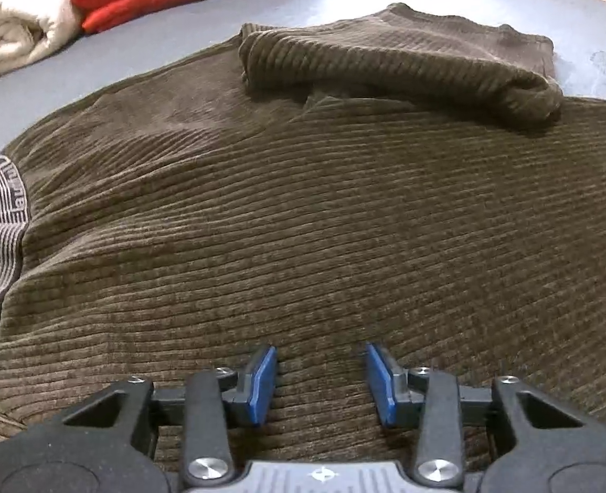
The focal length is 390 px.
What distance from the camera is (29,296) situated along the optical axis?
0.180 metres

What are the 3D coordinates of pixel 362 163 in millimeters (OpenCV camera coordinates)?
(36, -52, 238)

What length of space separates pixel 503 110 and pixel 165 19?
2.086 feet

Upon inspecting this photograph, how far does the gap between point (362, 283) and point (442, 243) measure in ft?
0.162

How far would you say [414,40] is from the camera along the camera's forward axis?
1.014ft

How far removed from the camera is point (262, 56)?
268 millimetres

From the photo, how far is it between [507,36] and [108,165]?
454 mm

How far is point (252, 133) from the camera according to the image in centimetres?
25.9

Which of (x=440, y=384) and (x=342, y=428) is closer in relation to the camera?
(x=440, y=384)

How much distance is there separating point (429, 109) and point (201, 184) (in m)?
0.171

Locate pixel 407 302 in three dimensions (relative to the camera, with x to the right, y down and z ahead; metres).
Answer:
(0.048, 0.026, 0.174)

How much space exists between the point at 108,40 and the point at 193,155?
56.3cm

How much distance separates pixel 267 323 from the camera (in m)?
0.175

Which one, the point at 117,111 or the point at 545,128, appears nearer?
the point at 545,128

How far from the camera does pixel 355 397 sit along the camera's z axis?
14.9 centimetres

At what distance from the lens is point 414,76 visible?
0.833 ft

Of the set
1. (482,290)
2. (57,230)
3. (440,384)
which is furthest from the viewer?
(57,230)

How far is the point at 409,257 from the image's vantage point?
0.190 m

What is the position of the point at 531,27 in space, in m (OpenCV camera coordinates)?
(0.335, -0.337, 0.447)

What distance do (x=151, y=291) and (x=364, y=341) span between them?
0.109 metres

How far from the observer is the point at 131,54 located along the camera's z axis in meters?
0.486

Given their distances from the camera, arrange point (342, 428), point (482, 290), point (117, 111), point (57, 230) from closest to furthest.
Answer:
point (342, 428)
point (482, 290)
point (57, 230)
point (117, 111)

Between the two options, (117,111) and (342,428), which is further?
(117,111)
